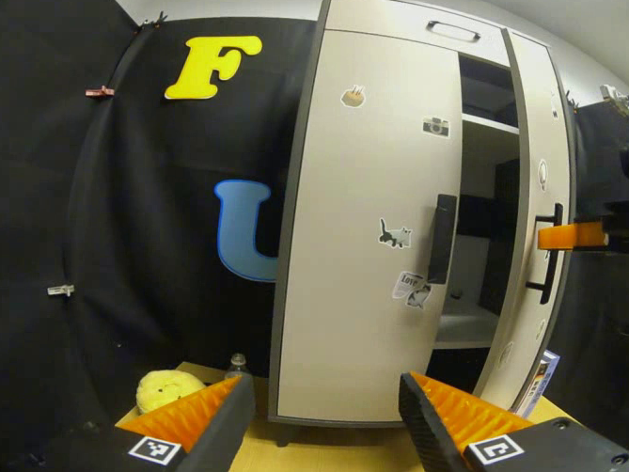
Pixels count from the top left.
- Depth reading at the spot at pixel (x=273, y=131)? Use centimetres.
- 80.2 centimeters.
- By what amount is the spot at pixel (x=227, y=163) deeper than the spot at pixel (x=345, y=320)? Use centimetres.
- 35.4 centimeters.
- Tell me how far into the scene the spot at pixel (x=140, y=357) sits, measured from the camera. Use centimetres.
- 82.7 centimeters.
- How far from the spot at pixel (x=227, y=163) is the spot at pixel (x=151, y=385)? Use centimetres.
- 67.6 centimeters.
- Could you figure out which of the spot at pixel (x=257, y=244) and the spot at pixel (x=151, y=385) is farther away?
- The spot at pixel (x=257, y=244).
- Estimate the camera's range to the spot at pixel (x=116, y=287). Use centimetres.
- 78.4 centimeters.
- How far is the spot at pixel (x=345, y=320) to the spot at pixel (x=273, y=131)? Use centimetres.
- 62.3 centimeters.
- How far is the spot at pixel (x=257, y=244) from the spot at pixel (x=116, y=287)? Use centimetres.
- 49.0 centimeters.
